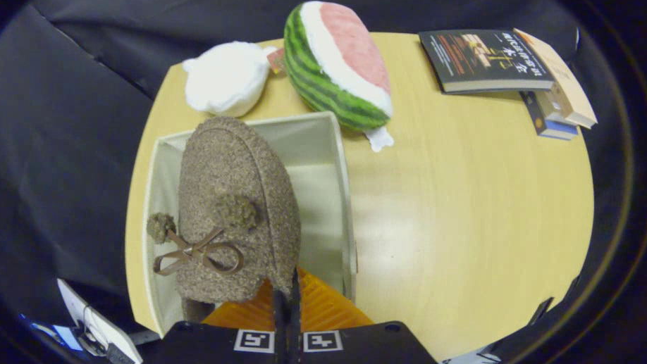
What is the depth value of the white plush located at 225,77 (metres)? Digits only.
0.301
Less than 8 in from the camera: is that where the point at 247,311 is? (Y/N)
Y
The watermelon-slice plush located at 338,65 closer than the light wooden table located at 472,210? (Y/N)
Y
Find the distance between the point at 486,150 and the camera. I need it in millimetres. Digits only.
329
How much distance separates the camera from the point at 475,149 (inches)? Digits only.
13.1
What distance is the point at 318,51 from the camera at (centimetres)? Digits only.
25.4
